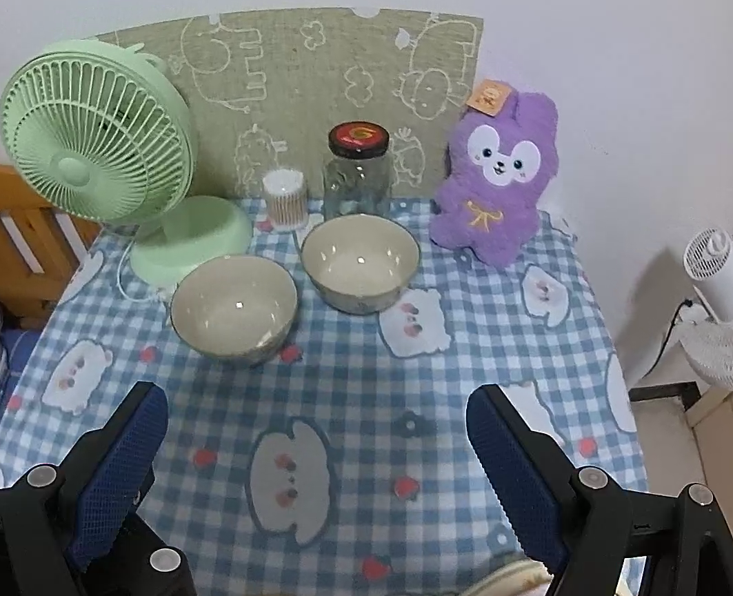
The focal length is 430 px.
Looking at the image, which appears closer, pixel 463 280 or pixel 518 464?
pixel 518 464

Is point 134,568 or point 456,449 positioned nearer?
point 134,568

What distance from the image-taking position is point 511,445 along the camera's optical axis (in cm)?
9.1

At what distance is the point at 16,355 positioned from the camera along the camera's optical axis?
2.335ft

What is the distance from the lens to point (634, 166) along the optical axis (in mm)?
550

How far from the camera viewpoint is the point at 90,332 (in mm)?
434

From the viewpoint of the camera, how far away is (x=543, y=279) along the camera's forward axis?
0.52 meters

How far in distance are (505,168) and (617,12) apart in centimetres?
27.6

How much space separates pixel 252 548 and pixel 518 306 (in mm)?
389

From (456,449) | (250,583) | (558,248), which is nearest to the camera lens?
(250,583)

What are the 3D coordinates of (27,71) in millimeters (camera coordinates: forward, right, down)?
(233, -280, -190)

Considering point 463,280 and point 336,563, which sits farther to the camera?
point 463,280

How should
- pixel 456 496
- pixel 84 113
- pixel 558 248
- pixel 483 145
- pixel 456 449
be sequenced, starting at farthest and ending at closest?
pixel 558 248, pixel 483 145, pixel 456 449, pixel 456 496, pixel 84 113

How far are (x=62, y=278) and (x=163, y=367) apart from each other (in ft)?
1.68

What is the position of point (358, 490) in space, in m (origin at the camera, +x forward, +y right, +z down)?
(0.350, -0.003, 0.171)

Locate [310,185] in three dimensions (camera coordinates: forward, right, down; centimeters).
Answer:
(59.5, -7.9, -16.2)

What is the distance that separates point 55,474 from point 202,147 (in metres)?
0.56

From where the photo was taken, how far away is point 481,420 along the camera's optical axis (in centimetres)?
10.9

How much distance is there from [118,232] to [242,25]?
35.0cm

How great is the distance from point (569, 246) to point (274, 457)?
0.48 metres

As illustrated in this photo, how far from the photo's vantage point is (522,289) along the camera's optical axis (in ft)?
1.66

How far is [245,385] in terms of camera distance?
1.355ft

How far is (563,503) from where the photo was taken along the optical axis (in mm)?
71
